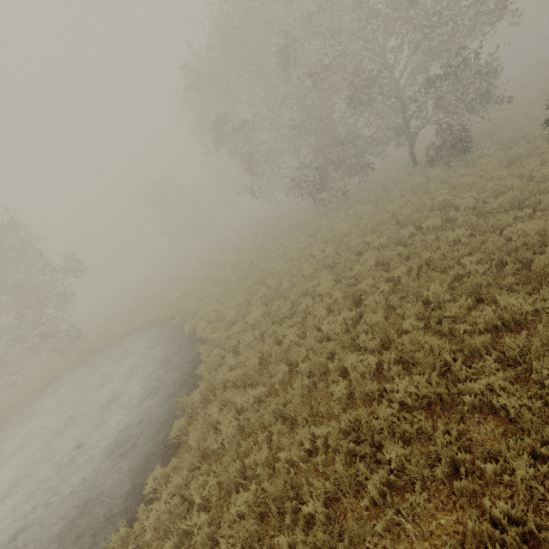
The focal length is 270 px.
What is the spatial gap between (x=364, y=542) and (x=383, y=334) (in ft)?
12.8

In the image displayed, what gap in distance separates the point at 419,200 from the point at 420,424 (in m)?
12.1

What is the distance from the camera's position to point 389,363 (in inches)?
237

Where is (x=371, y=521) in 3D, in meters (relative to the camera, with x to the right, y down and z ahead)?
(1.38, 3.54, 3.94)

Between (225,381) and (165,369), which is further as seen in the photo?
(165,369)

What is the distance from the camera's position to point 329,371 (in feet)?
22.7

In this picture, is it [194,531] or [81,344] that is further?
[81,344]

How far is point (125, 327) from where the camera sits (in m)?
20.0

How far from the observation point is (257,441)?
6082 mm

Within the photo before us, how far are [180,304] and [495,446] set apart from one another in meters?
17.0

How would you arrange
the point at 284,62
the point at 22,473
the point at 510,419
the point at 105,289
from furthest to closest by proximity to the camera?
the point at 105,289
the point at 284,62
the point at 22,473
the point at 510,419

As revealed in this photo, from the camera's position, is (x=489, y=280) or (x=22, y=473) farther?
(x=22, y=473)

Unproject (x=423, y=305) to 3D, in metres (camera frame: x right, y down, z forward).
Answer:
(3.93, 0.83, 7.24)

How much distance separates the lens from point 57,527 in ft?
22.1

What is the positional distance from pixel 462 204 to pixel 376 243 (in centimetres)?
381

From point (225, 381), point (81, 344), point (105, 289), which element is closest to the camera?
point (225, 381)

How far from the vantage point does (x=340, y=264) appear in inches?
458

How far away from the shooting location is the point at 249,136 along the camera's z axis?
2167 cm

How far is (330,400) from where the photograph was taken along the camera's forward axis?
6.12 m

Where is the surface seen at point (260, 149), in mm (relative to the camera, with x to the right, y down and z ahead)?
(-1105, -9747, 21438)
